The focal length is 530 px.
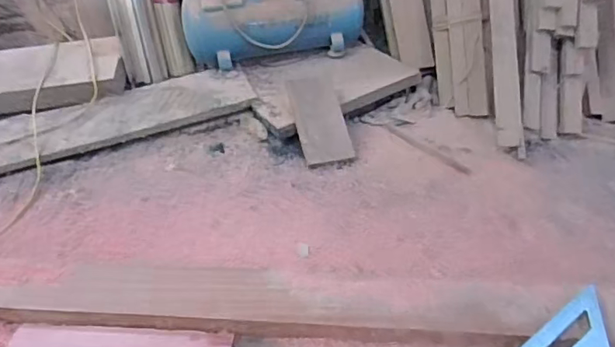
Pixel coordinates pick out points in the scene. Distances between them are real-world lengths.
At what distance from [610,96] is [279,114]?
0.756 m

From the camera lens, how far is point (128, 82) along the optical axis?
1.415 metres

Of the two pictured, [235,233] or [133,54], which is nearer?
[235,233]

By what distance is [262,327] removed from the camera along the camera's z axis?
81.6cm

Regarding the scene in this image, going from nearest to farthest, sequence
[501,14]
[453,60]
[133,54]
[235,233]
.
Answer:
[235,233]
[501,14]
[453,60]
[133,54]

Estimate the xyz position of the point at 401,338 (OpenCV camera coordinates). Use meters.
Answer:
(0.138, 0.244, 0.784)

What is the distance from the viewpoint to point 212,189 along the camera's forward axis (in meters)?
1.095

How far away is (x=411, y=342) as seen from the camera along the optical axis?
0.808m

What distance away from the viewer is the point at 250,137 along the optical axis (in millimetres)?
1233

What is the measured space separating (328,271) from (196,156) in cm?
45.1

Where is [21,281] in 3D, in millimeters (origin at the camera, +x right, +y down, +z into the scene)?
(-471, 177, 873)

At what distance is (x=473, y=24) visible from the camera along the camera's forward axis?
1209 millimetres

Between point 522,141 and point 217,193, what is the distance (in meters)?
0.642

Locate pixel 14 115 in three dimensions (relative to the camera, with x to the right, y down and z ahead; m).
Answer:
(-0.719, -0.142, 1.301)

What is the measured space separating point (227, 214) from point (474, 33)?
692mm

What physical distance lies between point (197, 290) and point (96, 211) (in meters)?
0.372

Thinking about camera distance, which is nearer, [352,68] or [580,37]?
[580,37]

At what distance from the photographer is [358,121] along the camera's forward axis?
124.2cm

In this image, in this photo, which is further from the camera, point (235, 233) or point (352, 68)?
point (352, 68)

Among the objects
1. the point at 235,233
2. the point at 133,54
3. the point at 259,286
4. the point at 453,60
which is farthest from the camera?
the point at 133,54

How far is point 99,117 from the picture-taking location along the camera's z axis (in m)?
1.255

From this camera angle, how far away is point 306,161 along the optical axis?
1.140 m

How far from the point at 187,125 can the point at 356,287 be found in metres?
0.608
